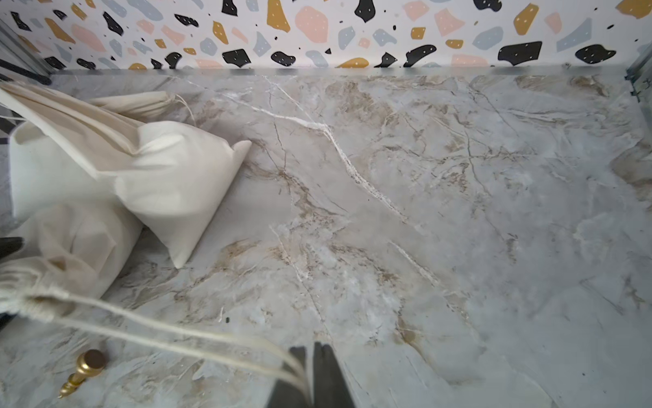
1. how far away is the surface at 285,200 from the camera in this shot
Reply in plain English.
Somewhere near 38.2 centimeters.
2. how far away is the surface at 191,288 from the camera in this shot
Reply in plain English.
Somewhere near 34.2 centimeters.
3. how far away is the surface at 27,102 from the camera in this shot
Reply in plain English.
Somewhere near 27.3 centimeters.
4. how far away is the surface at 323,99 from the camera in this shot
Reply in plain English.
Somewhere near 45.8 centimeters.
